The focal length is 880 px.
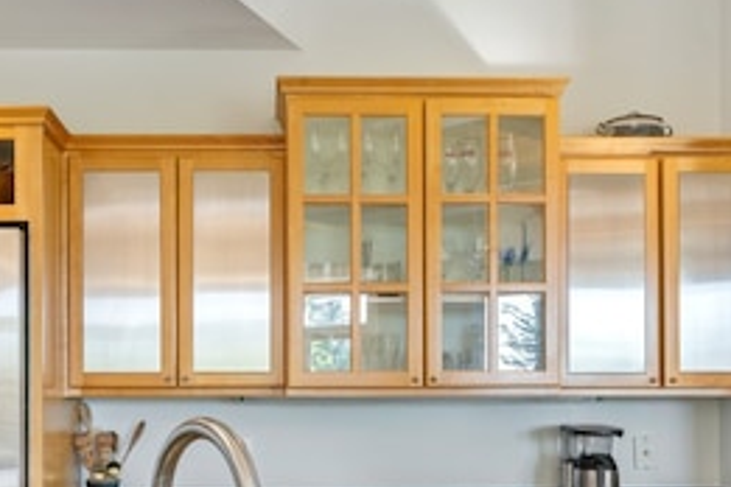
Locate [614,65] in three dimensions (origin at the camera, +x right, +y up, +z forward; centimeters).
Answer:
(88, 62, 340)

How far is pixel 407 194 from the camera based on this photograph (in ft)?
9.44

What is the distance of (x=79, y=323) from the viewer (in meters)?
2.77

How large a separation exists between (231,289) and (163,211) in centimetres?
34

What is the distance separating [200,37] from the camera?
3.17 metres

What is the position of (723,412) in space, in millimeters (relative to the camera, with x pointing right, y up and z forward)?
(1251, -608, 3171)

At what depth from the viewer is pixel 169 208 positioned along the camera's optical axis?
2858 mm

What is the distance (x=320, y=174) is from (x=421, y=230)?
367 millimetres

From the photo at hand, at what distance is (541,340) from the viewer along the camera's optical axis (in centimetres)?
286

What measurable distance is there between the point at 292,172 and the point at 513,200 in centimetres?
71

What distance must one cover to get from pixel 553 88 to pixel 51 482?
198 centimetres

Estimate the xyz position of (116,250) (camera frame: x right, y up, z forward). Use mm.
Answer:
(-809, -27, 2818)

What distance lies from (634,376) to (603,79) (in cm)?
112

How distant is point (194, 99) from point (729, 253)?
74.1 inches

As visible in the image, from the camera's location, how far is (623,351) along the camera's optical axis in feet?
9.53

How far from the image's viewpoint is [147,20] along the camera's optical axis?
3.02 m

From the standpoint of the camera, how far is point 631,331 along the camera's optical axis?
2.92 meters

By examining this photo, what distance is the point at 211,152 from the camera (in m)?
2.91
